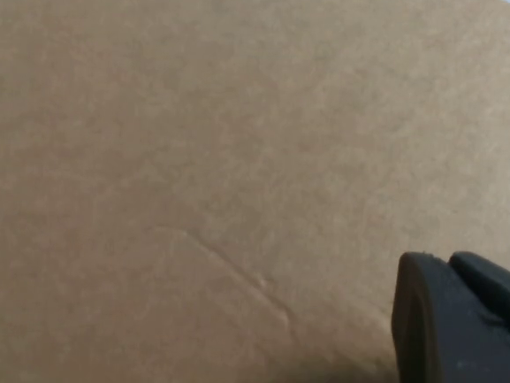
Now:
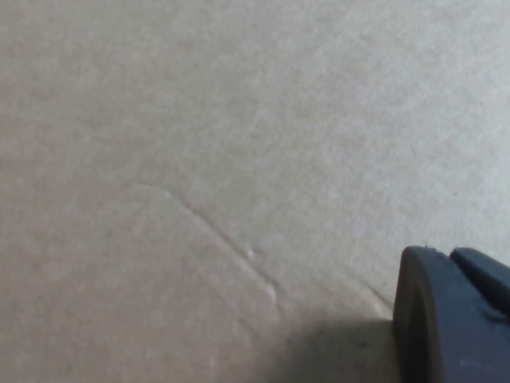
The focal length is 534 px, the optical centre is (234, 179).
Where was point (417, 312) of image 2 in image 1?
on the gripper
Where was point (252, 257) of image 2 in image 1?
[264, 286]
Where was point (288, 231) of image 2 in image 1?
[297, 258]
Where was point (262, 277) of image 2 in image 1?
[274, 303]
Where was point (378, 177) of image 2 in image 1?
[380, 201]
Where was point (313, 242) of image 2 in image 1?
[321, 267]
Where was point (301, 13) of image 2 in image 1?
[299, 55]
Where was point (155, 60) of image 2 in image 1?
[167, 112]
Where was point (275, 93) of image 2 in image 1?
[278, 131]
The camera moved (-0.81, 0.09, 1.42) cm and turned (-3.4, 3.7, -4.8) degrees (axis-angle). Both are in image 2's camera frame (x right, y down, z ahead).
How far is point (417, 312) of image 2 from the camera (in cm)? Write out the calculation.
Match in image 1: it moves with the camera, so can't triangulate
Depth by eye ≈ 10.2 cm
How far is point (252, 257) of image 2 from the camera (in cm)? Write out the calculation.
Match in image 1: (264, 286)
Lens distortion: small
With the camera's turn undone = (264, 286) rotated by (3.4, -3.7, 4.8) degrees = (222, 254)
Disparity in x = 222 − 252 = -30 px
Pixels from centre = 222 − 234 = -12 px
Depth = (focal length × move right − pixels from centre × move ahead) ÷ disparity = (534 × (-0.81) − (-12) × 1.42) ÷ (-30) = (-432.54 − (-17.04)) ÷ (-30) = -415.5 ÷ (-30) = 13.8 cm
